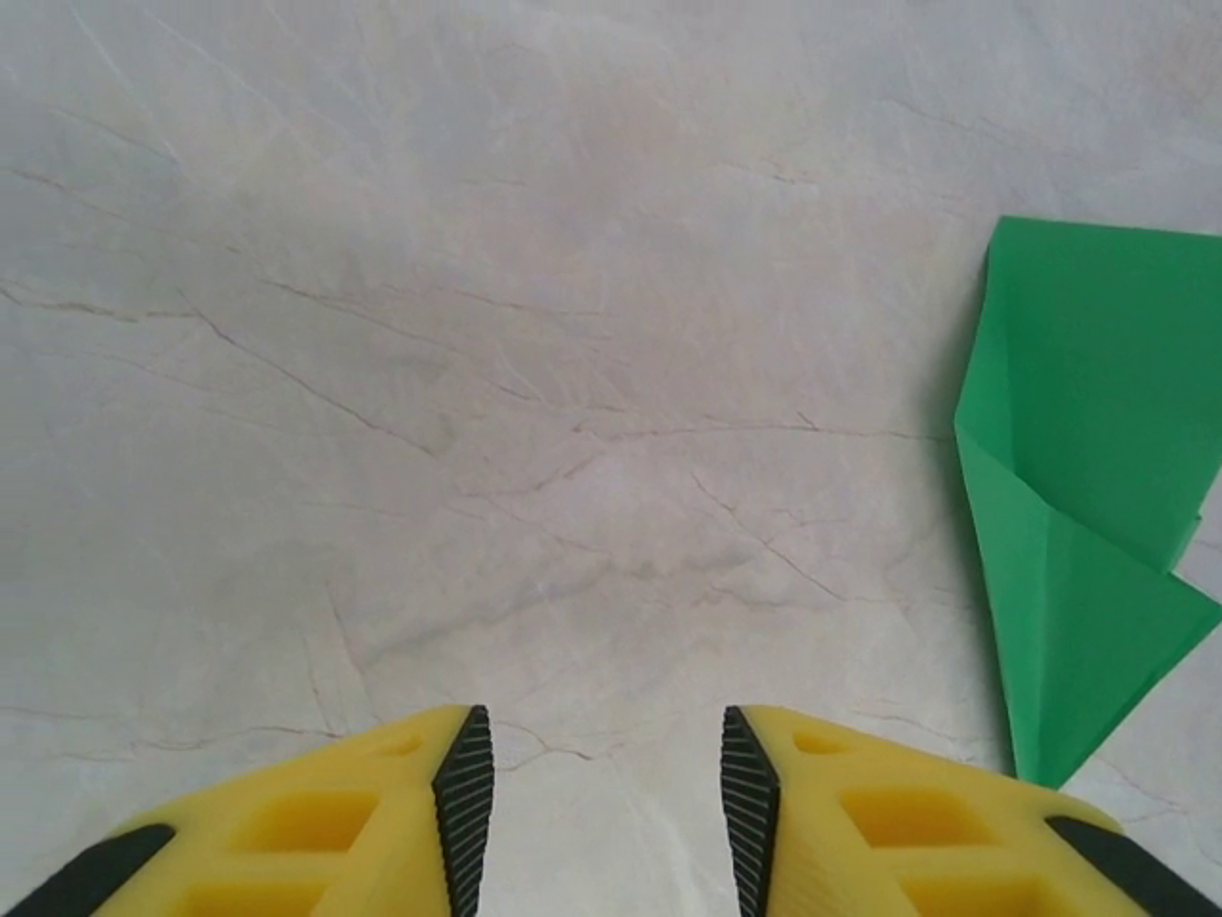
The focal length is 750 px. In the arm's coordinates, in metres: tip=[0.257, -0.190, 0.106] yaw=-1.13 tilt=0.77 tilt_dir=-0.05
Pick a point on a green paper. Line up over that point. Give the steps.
Green paper: at (1089, 419)
Spot straight below the gripper: (442, 686)
Gap right in the picture: about 0.193 m
Gap up in the picture: about 0.076 m
Picture right, in the arm's axes = (cos(yaw), sin(yaw)) = (cos(-1.13), sin(-1.13)) = (0.427, -0.904)
Picture up, in the arm's axes = (-sin(yaw), cos(yaw)) = (0.904, 0.427)
Move = gap right * picture right + gap up * picture up = 0.193 * (0.427, -0.904) + 0.076 * (0.904, 0.427) = (0.151, -0.142) m
Target = tip + move = (0.257, -0.190) + (0.151, -0.142) = (0.408, -0.332) m
Distance to move = sqrt(0.151^2 + (-0.142)^2) = 0.207 m
Lined up before the move (within 0.02 m)? 0.207 >= 0.02, so no
